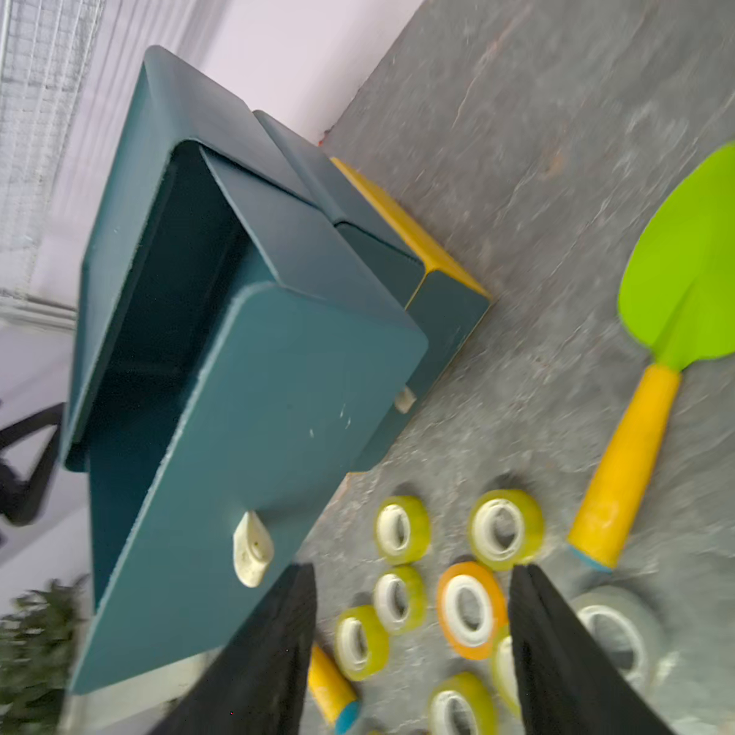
**Where does the shovel @ (708, 267) sit relative to the end effector, in its frame, along all three axes?**
158 millimeters to the right, 31 millimeters up, 154 millimeters forward

